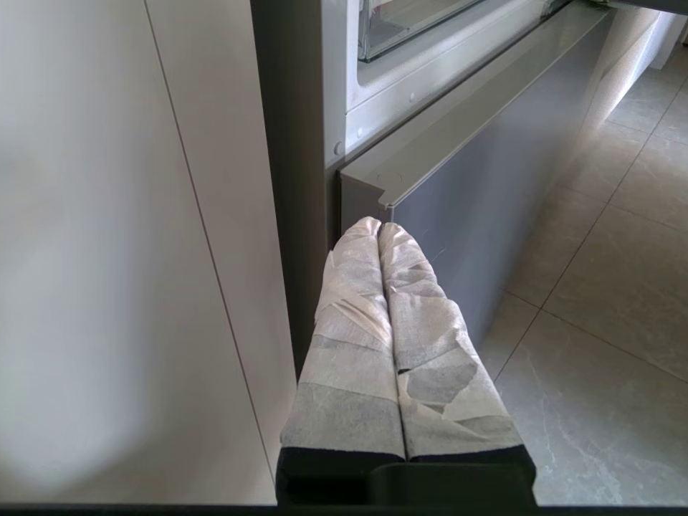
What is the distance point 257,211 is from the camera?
0.329 meters

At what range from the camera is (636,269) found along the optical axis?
135.2 centimetres

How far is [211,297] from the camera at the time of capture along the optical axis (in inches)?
12.83

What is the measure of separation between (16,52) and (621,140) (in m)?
2.067

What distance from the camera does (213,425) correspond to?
1.330 ft

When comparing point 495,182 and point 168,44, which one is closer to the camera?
point 168,44

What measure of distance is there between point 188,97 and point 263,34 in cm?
6.8

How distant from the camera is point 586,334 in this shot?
3.917ft

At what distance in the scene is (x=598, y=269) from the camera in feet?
4.419

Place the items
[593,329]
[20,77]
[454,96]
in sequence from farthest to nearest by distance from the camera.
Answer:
[593,329] > [454,96] > [20,77]

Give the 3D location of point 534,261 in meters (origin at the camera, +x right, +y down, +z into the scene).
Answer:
(0.558, 0.012, 1.367)

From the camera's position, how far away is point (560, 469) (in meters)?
0.961

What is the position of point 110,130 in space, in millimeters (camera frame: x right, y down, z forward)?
(-105, -57, 208)

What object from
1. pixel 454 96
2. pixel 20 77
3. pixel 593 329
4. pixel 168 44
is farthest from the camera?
pixel 593 329

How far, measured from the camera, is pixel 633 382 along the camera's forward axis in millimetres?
1098

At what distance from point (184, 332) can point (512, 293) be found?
3.686ft

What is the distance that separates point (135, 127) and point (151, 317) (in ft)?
0.392

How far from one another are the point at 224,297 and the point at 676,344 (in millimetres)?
1263

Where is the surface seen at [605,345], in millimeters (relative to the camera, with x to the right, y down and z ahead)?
(657, 220, 1170)

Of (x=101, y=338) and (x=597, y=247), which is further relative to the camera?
(x=597, y=247)

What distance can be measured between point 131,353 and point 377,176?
0.682 ft

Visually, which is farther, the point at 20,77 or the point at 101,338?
the point at 101,338

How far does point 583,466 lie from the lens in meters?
0.968
